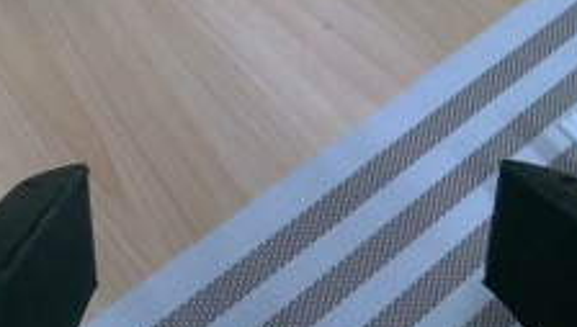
Point x=573, y=269 or point x=202, y=65: which one is nearer the camera?
point x=573, y=269
Point x=459, y=222 or point x=122, y=317: which one is nearer the camera?
point x=122, y=317
What distance is point x=73, y=3 from the camera at in mm? Leave out the unit.
228
Report the depth value at point x=446, y=312. I need it in mm. Leave out the unit.
210
What is the distance between the camera and point x=274, y=114 in mm? Leave out the unit.
225
how far point x=122, y=317 from point x=202, y=65
I need it in mm. Leave out the unit.
103
